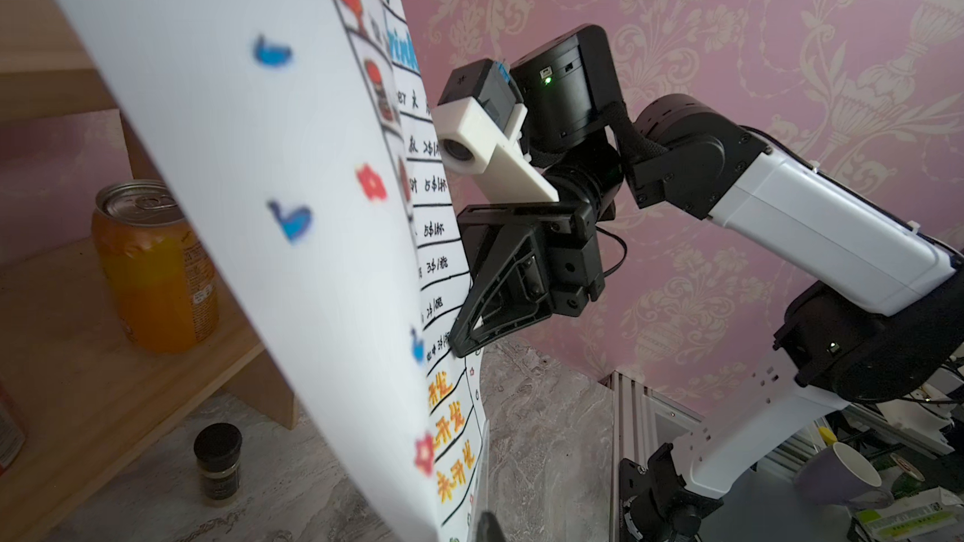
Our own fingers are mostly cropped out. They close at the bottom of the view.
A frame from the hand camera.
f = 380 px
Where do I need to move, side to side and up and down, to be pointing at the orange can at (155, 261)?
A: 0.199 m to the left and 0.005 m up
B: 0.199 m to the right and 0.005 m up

A

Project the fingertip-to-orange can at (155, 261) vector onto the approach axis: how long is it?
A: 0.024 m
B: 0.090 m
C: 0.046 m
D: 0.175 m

D

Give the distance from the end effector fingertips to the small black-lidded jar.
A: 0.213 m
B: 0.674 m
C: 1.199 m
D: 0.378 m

D

